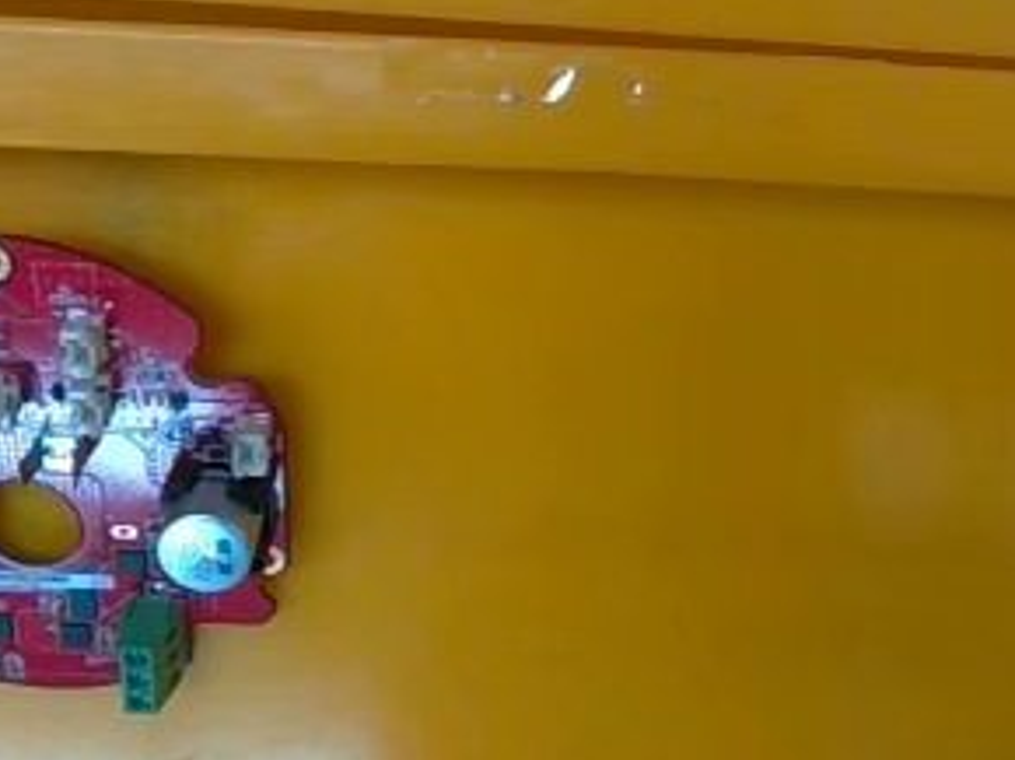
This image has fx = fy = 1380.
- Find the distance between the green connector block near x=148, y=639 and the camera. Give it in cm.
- 24.1 cm or so.
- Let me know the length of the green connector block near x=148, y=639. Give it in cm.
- around 2.0 cm
